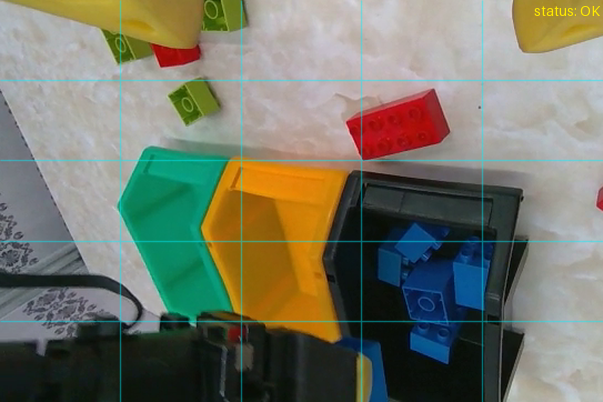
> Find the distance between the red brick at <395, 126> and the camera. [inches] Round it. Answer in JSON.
{"value_in": 11}
